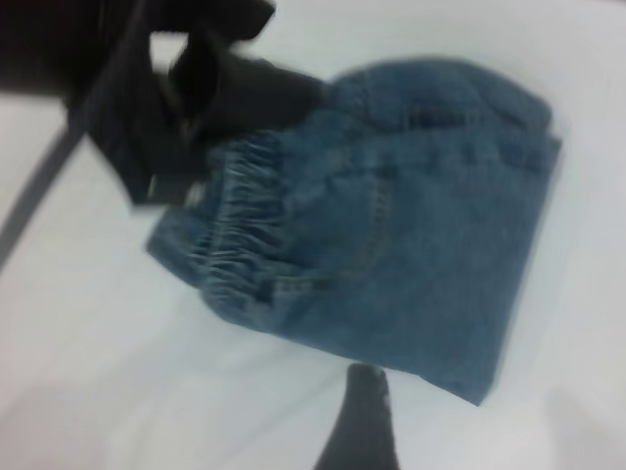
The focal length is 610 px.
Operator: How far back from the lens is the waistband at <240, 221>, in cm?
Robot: The depth is 45 cm.
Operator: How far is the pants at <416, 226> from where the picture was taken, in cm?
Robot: Close to 39 cm.
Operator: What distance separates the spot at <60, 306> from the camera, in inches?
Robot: Close to 22 in.
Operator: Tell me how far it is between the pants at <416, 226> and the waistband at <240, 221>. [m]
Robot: Around 0.13 m, point to point.
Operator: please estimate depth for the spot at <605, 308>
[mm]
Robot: About 383 mm.
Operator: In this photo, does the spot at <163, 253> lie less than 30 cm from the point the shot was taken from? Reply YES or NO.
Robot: NO
